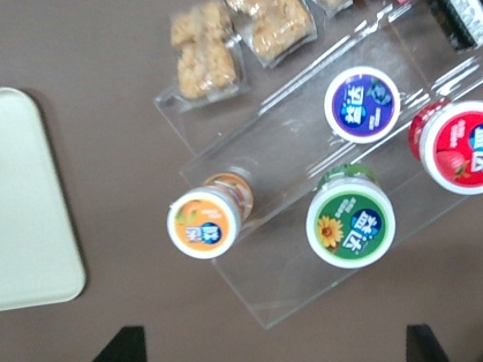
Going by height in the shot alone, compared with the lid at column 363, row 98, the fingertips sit lower.
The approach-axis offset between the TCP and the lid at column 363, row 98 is 6.9 inches.
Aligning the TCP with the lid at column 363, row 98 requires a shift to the right.
